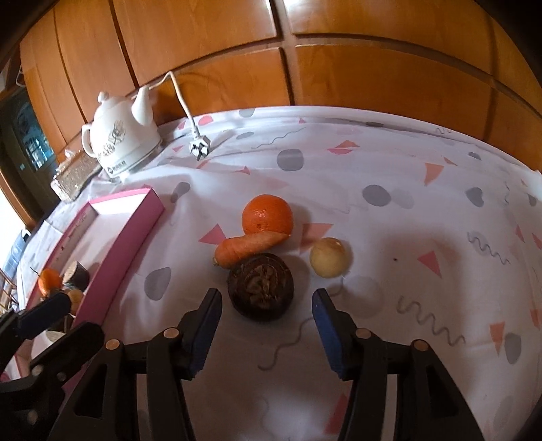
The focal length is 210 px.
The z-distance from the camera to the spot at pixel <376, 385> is 1.8 in.
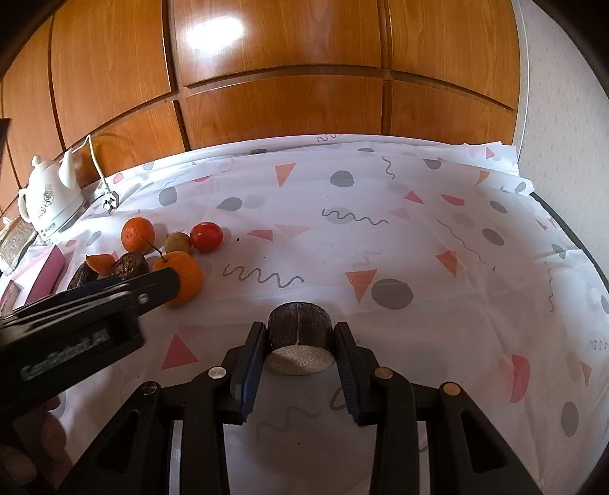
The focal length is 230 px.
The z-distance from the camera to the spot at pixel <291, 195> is 10.3 in.
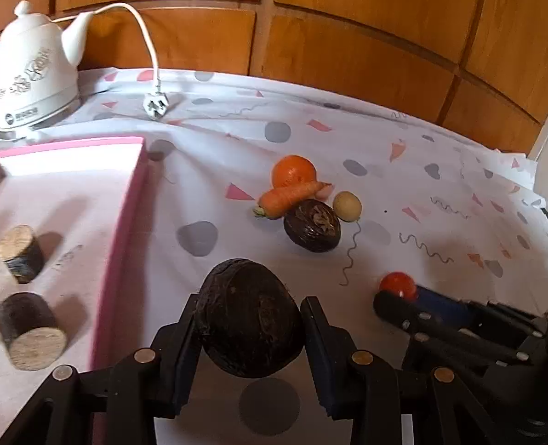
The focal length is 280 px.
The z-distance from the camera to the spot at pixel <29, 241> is 4.9 in.
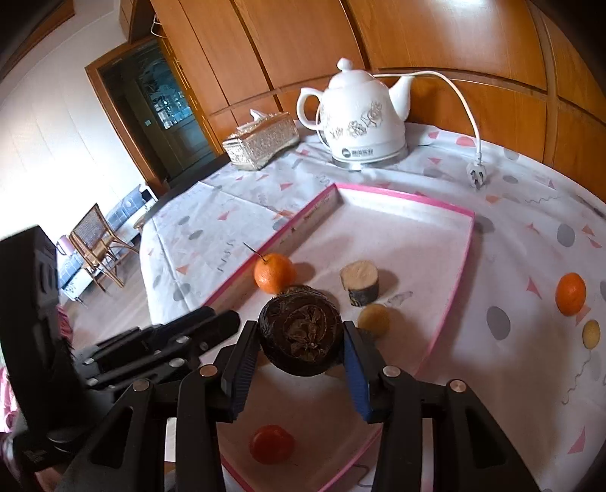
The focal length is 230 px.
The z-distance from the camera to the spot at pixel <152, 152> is 121.5 in.
